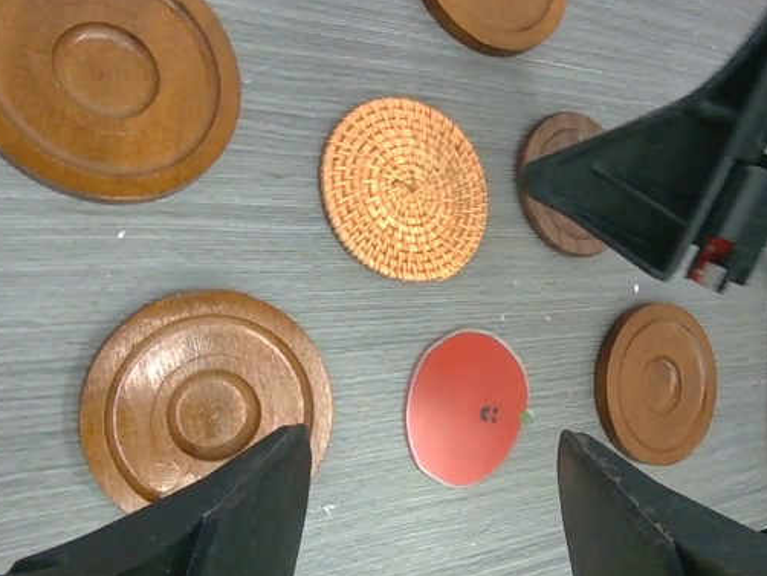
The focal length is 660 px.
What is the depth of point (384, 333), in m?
0.347
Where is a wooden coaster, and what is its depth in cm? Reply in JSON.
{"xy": [89, 63], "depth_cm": 27.1}
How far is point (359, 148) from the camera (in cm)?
33.5
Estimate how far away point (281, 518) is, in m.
0.120
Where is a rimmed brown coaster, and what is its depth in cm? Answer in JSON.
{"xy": [563, 129], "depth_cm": 40.4}
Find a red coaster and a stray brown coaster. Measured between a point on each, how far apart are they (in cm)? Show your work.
Red coaster: at (468, 394), depth ≈ 37.1 cm
Stray brown coaster: at (404, 188), depth ≈ 34.6 cm
Offset in the image plane ≈ 11.5 cm
Depth offset = 37.1 − 34.6 = 2.5 cm
Distance = √(offset in the image plane² + depth offset²) = √(11.5² + 2.5²) = 11.8 cm
